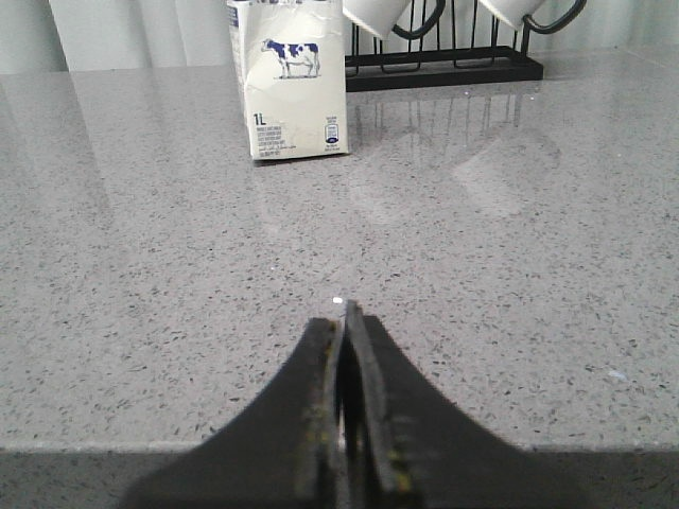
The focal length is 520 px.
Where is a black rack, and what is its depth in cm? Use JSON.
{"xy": [432, 63], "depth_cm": 64.2}
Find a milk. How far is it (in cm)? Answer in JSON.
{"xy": [286, 41], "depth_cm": 35.4}
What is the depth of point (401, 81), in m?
0.577
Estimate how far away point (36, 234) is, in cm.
31.3
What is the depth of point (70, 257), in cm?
28.9
